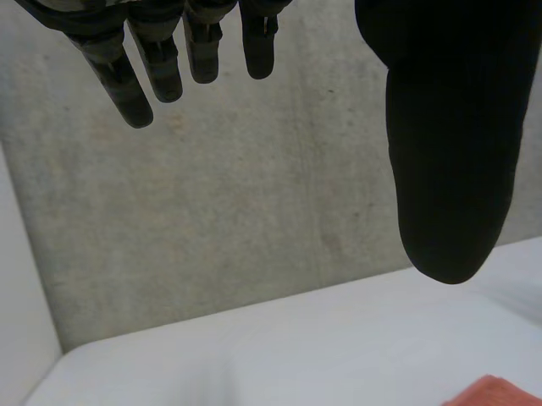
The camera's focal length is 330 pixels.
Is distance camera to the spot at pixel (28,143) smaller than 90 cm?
yes

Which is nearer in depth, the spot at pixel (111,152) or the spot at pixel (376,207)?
the spot at pixel (111,152)

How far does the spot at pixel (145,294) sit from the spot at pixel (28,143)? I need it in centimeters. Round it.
37 cm

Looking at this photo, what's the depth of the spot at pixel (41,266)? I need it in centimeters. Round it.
65 cm

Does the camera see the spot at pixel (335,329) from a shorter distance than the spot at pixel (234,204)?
yes

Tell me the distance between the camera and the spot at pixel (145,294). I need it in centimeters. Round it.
69 cm

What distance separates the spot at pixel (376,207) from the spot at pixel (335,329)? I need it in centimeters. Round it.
30 cm

